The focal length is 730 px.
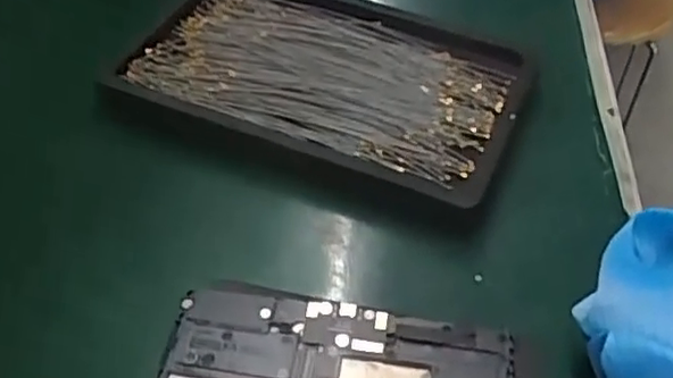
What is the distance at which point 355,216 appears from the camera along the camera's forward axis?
1.345 feet

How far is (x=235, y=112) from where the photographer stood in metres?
0.431

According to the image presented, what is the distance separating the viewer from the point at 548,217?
395mm

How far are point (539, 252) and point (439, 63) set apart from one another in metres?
0.149

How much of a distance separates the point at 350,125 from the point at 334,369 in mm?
163

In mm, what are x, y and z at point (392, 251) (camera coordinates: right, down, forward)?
(30, 34, 389)

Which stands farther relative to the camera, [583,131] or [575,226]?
[583,131]

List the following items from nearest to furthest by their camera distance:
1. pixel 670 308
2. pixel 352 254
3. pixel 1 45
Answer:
pixel 670 308 → pixel 352 254 → pixel 1 45

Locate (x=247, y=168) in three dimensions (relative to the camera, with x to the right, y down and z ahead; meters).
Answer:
(-0.052, -0.012, 0.425)

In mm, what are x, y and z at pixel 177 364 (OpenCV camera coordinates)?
(-66, 74, 306)

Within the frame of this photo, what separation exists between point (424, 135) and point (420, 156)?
14 millimetres

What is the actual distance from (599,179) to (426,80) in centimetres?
11.9

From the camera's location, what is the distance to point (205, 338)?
1.032 feet

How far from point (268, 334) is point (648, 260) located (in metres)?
0.168

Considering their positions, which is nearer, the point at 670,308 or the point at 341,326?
the point at 670,308

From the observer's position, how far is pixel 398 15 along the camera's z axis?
0.493 metres

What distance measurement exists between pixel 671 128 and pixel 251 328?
1067 mm

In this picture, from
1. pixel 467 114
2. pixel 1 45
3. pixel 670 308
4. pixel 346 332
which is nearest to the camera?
pixel 670 308

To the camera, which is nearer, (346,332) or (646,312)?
(646,312)

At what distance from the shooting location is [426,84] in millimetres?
447

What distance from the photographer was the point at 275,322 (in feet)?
1.053

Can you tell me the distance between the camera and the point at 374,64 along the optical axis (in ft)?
1.499

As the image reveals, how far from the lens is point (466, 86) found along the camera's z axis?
1.482 feet
